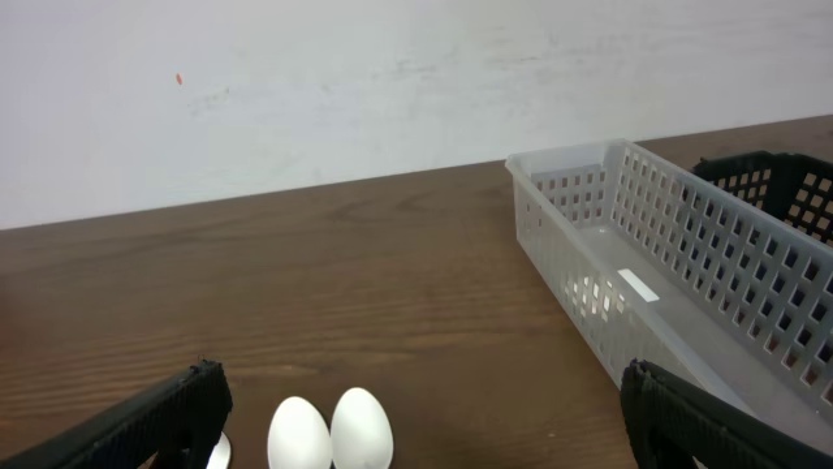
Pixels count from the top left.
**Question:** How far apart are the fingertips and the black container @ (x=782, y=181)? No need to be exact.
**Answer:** approximately 44 centimetres

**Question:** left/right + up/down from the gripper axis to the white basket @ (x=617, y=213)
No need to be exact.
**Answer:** 20 centimetres right; 10 centimetres down

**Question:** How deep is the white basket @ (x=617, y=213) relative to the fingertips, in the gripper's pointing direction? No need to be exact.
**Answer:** approximately 32 centimetres

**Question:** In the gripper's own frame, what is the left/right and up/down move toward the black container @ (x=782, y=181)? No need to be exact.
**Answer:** 33 centimetres right; 5 centimetres down

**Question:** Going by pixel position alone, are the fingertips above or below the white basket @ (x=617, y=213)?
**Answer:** below

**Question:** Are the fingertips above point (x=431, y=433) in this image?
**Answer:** yes

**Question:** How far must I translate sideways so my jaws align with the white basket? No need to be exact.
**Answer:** 20 centimetres right

